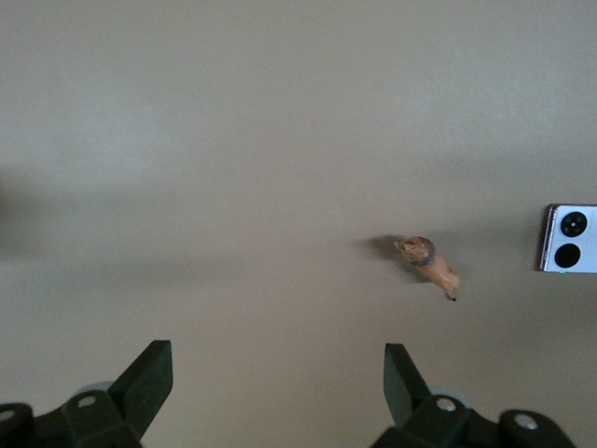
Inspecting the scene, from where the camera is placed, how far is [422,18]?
401 millimetres

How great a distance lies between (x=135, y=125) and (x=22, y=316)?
1.008 ft

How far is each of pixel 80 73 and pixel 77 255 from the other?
0.736 feet

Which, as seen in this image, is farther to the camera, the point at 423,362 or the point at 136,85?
the point at 423,362

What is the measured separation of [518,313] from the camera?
47.5 centimetres

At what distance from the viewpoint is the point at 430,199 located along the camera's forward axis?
17.51 inches

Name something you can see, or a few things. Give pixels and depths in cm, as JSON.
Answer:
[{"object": "lion", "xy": [429, 263], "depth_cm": 39.5}]

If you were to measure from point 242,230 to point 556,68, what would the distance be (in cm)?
41.3

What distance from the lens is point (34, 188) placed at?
0.45 meters

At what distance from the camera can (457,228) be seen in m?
0.45

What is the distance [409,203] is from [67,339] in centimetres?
49.3

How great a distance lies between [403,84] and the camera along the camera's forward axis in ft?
1.37

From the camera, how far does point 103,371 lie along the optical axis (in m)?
0.50

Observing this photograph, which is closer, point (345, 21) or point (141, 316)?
point (345, 21)

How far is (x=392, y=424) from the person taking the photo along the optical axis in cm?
51.0

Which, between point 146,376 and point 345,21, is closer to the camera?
point 146,376

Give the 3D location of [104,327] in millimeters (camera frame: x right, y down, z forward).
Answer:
(-267, 134, 487)

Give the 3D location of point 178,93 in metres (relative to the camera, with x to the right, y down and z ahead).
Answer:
(-0.144, -0.158, 0.423)
